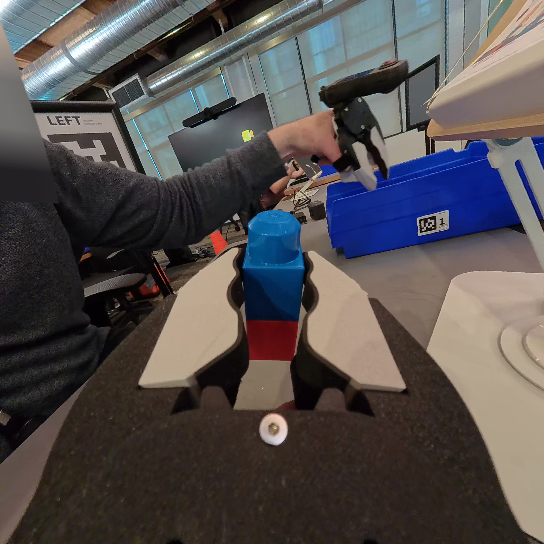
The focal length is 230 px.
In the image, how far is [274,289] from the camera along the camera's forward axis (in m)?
0.119

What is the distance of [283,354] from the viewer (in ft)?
0.471

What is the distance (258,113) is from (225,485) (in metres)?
4.047

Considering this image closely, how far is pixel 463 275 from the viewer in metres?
0.257

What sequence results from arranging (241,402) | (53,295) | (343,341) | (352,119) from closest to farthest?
(343,341) < (241,402) < (53,295) < (352,119)

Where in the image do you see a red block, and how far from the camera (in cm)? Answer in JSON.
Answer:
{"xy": [272, 340], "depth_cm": 13.8}

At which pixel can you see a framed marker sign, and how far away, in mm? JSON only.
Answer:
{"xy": [85, 135], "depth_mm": 640}

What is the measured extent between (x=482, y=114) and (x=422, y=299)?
174 millimetres

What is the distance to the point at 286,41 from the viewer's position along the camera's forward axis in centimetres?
400.4

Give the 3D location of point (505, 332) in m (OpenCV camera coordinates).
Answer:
(0.180, 0.047, 0.176)

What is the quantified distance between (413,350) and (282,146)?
17.48 inches

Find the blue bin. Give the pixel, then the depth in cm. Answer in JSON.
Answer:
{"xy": [397, 212], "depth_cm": 33.3}

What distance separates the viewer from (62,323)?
0.330 meters

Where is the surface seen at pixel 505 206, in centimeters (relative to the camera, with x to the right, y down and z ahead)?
(31.6, -8.9, 30.9)

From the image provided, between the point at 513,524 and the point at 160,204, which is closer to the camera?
the point at 513,524

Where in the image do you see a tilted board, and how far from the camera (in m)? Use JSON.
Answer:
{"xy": [494, 82], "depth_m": 0.102}

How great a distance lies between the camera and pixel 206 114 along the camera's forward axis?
3328 millimetres

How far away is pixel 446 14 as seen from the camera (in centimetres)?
342.4

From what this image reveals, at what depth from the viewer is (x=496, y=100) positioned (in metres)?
0.110

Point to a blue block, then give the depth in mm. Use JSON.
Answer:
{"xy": [272, 279], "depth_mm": 116}

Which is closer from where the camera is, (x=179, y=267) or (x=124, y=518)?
(x=124, y=518)

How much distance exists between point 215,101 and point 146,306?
14.294 feet
